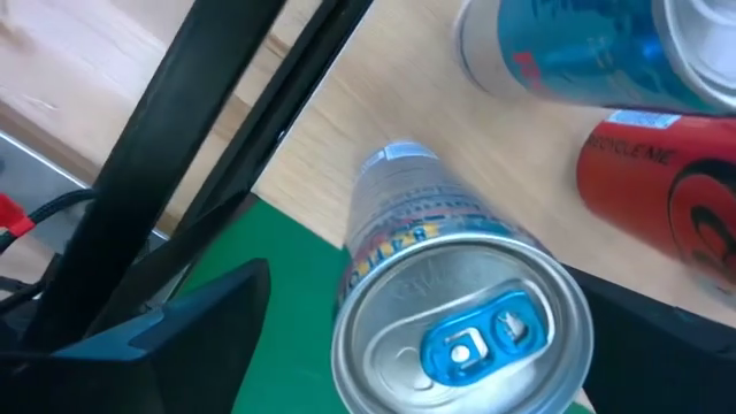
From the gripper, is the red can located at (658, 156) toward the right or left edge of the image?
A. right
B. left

A

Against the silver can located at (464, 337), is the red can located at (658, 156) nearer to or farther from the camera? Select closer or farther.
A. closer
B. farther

B

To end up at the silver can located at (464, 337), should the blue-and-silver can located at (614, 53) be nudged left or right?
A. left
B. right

A

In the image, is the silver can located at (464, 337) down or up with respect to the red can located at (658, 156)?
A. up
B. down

B

